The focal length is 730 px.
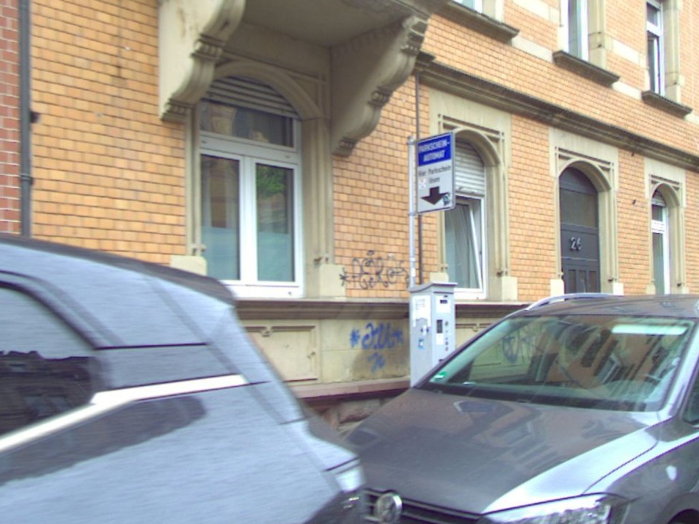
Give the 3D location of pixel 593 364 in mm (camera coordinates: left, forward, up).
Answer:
(-1636, 5094, -680)

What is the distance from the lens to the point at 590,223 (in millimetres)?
11665

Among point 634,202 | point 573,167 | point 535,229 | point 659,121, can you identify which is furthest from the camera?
point 659,121

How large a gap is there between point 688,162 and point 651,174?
1574mm

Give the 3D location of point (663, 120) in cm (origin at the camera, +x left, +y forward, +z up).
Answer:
(-534, 1325, 230)

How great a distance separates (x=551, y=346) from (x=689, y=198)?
32.5ft

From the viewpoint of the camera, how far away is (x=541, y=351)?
5.26 metres

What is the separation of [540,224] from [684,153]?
4.85 m

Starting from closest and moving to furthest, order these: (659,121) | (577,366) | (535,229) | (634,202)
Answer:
1. (577,366)
2. (535,229)
3. (634,202)
4. (659,121)

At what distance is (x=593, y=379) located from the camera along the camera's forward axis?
507 cm

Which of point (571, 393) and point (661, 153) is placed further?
point (661, 153)

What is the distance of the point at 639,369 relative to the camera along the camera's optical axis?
5.79 meters

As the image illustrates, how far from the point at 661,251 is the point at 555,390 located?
969 cm

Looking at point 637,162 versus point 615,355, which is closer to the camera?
point 615,355

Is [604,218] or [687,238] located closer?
[604,218]

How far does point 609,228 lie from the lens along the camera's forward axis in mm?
11737

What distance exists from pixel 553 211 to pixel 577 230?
1.04 m

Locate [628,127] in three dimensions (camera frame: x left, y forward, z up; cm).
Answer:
(-418, 1165, 194)

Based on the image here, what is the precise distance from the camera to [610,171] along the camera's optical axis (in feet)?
38.7

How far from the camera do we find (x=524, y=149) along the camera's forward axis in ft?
32.7

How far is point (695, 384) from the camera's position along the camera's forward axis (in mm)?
3490

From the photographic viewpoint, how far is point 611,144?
11.8 metres

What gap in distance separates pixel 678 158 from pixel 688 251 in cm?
158
